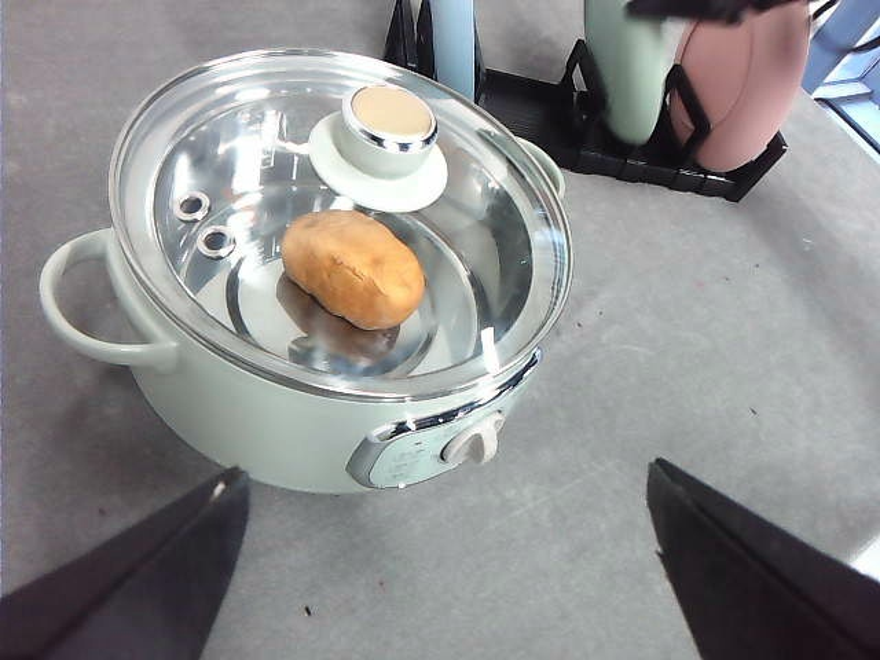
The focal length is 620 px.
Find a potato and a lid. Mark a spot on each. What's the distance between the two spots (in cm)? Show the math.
Potato: pixel (340, 255), depth ≈ 36.4 cm
Lid: pixel (212, 172), depth ≈ 37.0 cm
Gap across the image ≈ 9.0 cm
Depth gap = 37.0 - 36.4 = 0.6 cm
Total distance = √(gap across the image² + depth gap²) = √(9.0² + 0.6²) = 9.0 cm
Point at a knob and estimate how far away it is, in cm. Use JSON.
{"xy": [475, 446], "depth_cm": 32.7}
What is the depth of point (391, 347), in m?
0.42
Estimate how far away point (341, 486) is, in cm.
34.5
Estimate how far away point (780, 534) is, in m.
0.10
